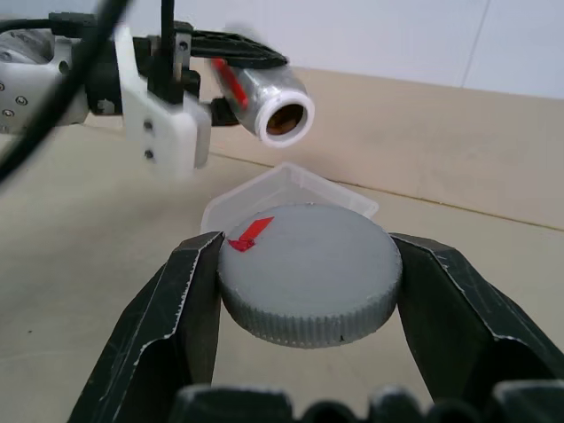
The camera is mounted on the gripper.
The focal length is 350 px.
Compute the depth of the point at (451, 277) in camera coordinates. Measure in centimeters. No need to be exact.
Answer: about 7 cm
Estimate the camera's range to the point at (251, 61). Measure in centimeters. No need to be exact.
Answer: about 22 cm
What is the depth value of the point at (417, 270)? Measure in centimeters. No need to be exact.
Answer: about 8 cm
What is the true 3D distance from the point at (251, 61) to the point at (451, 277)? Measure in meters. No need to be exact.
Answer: about 0.19 m
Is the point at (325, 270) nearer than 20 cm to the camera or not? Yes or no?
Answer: yes
